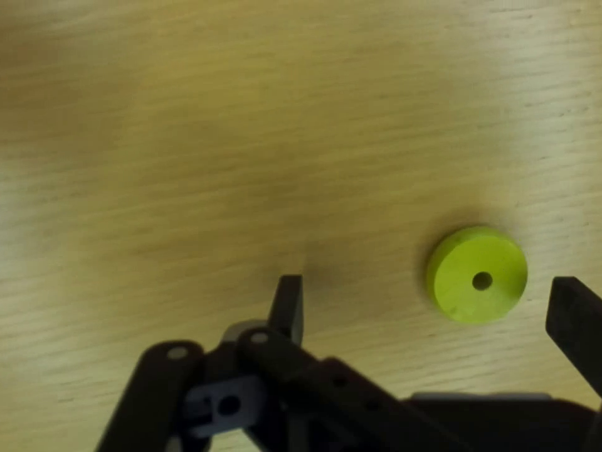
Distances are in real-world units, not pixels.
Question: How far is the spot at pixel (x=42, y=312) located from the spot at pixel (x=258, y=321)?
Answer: 7.6 centimeters

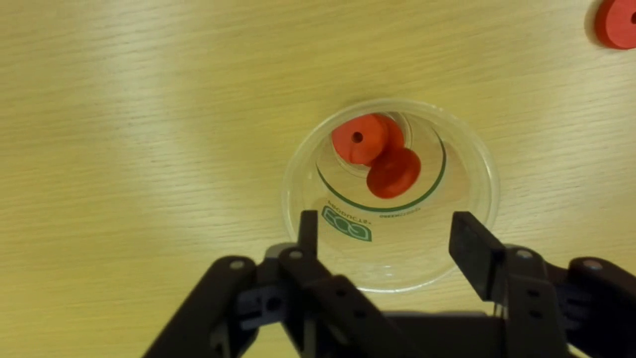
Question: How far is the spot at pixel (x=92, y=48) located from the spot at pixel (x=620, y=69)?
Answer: 34.5 centimeters

